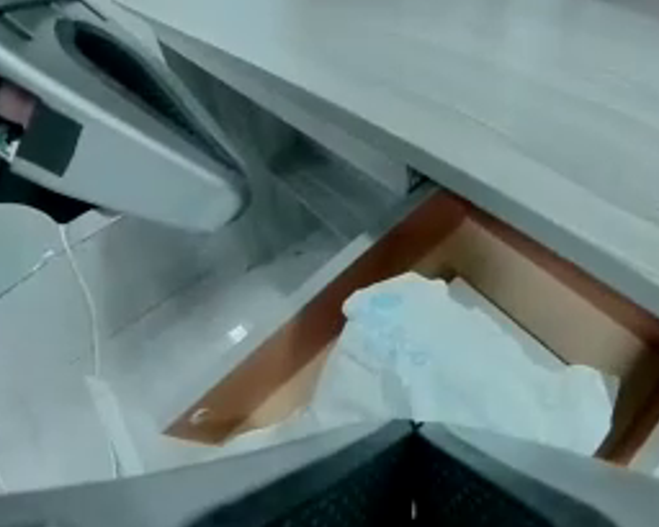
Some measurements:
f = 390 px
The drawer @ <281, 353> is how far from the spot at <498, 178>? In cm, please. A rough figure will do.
17 cm.
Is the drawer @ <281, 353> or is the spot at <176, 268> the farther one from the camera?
The spot at <176, 268>.
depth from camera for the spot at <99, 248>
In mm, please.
885 mm.
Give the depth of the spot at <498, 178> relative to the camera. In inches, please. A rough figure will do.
5 in.
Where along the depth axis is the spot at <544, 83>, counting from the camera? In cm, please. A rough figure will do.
16 cm.
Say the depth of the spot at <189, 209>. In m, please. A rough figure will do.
0.13 m.
